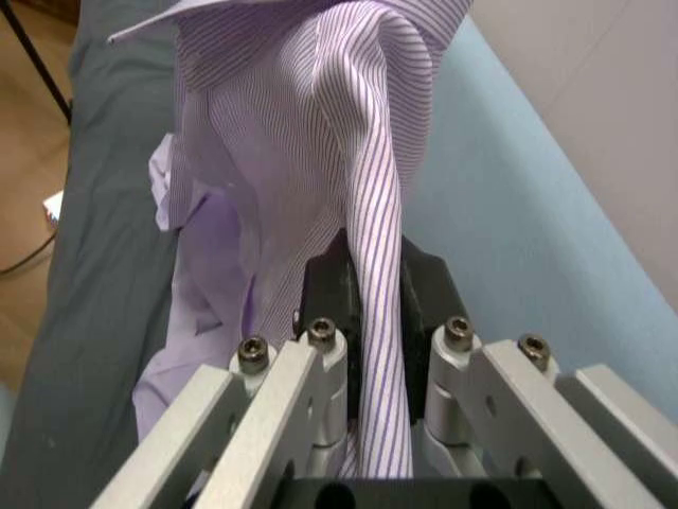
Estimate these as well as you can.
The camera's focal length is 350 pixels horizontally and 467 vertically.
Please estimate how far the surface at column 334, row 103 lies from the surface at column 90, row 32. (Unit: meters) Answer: 0.880 meters
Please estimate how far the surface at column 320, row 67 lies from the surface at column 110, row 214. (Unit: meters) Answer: 0.576 meters
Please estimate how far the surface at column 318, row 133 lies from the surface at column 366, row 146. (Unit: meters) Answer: 0.030 meters
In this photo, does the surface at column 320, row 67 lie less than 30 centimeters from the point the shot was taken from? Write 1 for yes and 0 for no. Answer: 1
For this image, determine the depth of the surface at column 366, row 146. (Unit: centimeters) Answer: 12.2 centimeters
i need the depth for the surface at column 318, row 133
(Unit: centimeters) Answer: 14.4 centimeters
